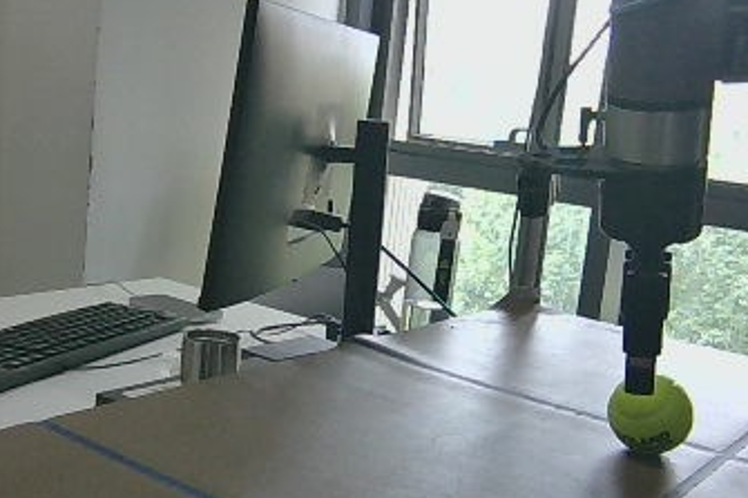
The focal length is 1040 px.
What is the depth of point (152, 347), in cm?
138.5
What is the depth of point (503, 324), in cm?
128.2
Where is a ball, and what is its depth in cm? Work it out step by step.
Position in the image: (653, 425)
Edges: (612, 426), (690, 407)
Size in pixels = sqrt((690 - 612)^2 + (426 - 407)^2) = 80 px
Physical size: about 6.4 cm
Depth = focal length * physical size / size in pixels = 1040 * 6.4 / 80 = 83.2 cm
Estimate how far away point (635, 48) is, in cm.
69.6
